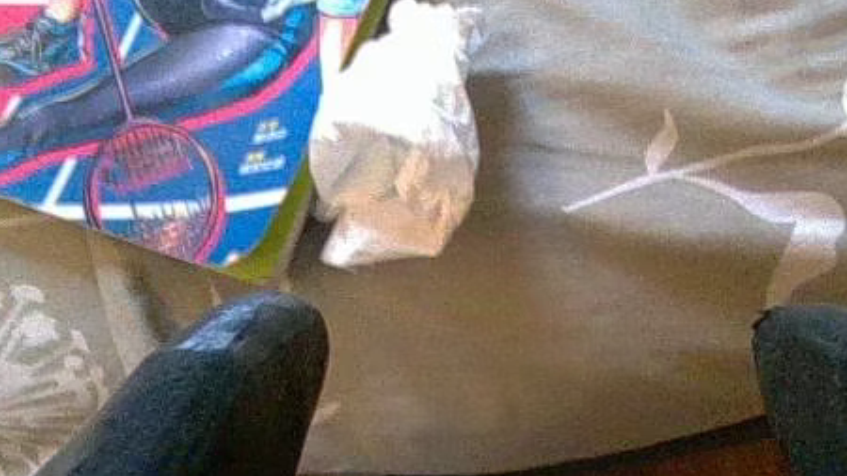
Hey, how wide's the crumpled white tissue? 4.1 centimeters
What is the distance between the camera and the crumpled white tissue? 17.7 centimeters
